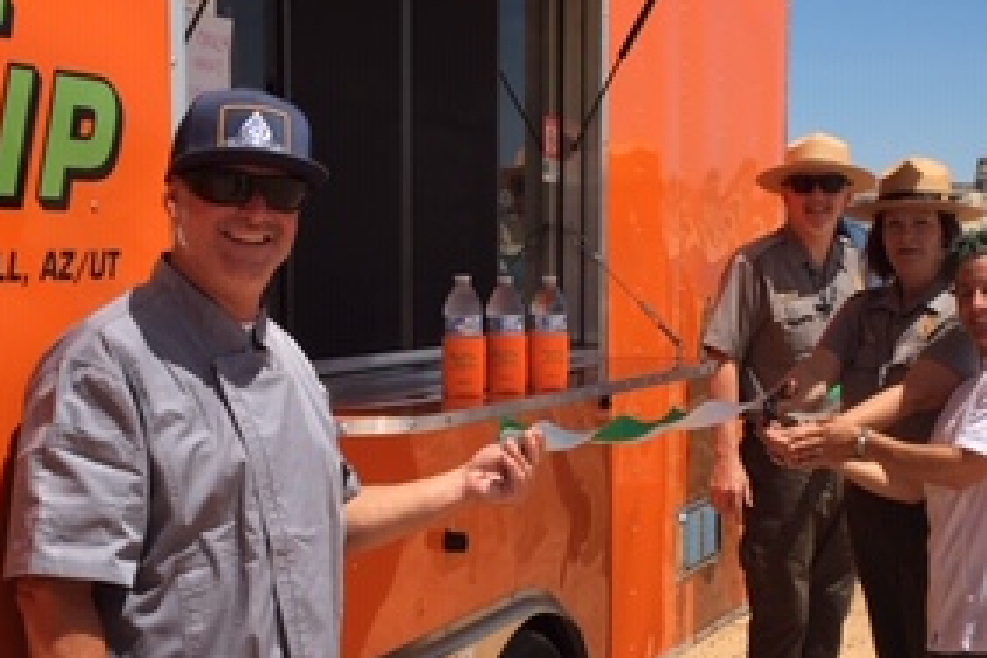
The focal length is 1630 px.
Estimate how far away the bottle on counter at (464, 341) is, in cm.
386.5
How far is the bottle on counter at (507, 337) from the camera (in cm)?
404.1
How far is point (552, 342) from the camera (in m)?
4.312
